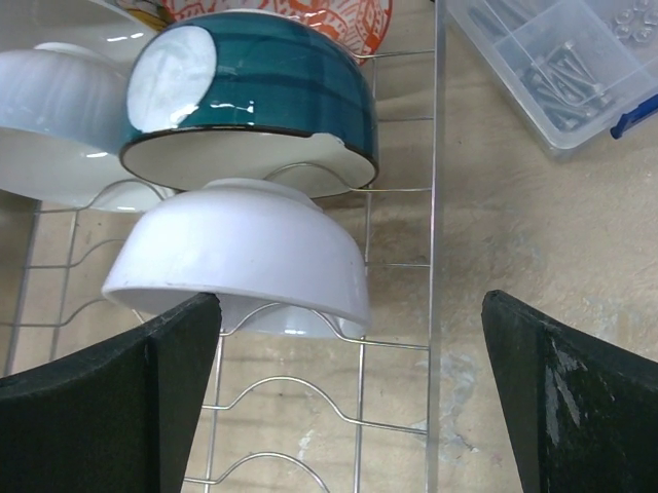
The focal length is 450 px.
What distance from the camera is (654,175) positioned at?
0.23 meters

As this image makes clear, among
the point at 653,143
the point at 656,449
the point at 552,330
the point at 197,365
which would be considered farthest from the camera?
the point at 653,143

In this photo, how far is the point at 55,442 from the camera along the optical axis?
2.77 inches

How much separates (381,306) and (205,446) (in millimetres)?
148

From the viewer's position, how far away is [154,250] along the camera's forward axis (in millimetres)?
163

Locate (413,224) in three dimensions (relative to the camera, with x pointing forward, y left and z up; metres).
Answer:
(0.268, -0.051, 0.013)

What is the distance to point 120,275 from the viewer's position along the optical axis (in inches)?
6.62

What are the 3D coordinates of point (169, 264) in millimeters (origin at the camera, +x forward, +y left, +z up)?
(157, 55, -6)

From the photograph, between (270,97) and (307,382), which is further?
(307,382)

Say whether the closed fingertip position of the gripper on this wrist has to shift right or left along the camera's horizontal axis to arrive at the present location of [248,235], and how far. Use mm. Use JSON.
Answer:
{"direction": "left", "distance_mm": 36}

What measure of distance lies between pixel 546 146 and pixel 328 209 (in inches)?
5.34

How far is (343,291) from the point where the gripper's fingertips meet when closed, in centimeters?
2.0

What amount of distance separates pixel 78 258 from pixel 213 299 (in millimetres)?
271

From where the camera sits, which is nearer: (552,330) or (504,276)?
(552,330)

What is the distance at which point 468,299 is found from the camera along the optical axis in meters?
0.25

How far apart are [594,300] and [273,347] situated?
18.8 centimetres

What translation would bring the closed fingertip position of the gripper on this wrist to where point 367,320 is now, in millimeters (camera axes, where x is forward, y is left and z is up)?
(31, -8, -12)

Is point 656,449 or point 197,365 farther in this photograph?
point 197,365

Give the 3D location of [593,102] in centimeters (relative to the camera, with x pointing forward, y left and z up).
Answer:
(20.7, -12.7, 6.9)

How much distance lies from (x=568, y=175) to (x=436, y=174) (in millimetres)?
73

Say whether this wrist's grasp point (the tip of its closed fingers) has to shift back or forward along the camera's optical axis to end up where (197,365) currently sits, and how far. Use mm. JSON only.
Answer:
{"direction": "back", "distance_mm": 18}

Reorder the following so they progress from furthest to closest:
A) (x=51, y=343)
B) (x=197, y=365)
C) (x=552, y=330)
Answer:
1. (x=51, y=343)
2. (x=197, y=365)
3. (x=552, y=330)

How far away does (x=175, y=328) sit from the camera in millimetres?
115

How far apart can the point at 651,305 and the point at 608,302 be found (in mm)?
20

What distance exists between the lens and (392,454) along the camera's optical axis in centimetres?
24.7

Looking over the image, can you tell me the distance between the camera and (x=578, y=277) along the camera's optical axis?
0.23 meters

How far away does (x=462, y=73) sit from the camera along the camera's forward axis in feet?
0.90
